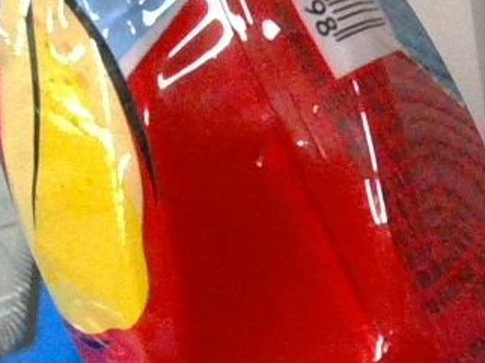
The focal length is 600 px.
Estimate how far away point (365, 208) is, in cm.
6.0
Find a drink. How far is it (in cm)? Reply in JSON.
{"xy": [308, 283], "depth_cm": 6.0}
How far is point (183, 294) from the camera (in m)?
0.06
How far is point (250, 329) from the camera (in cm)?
6.1
